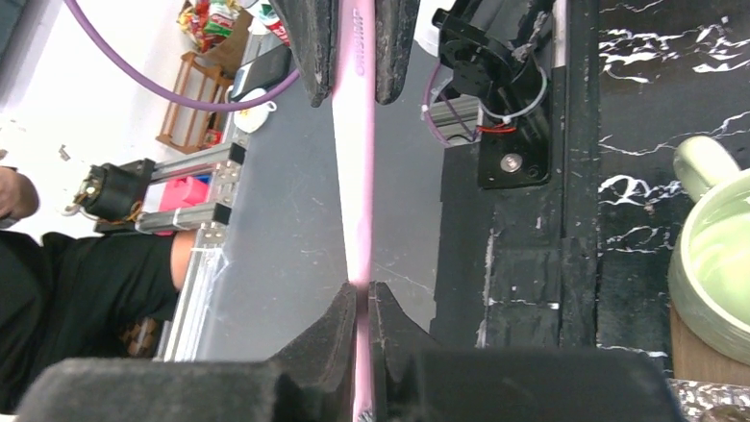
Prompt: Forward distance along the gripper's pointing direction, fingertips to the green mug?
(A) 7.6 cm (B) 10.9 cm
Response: A

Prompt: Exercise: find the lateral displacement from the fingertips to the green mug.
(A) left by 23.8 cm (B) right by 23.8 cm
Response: B

